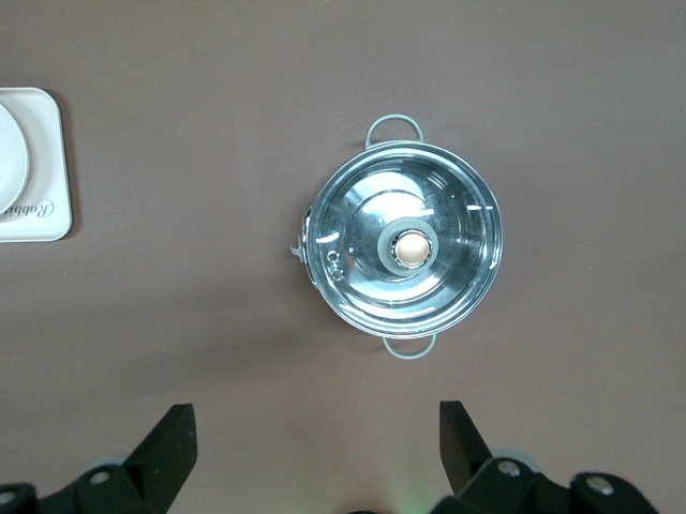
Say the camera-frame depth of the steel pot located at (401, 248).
Maybe 457 millimetres.
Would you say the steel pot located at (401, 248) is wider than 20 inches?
No.
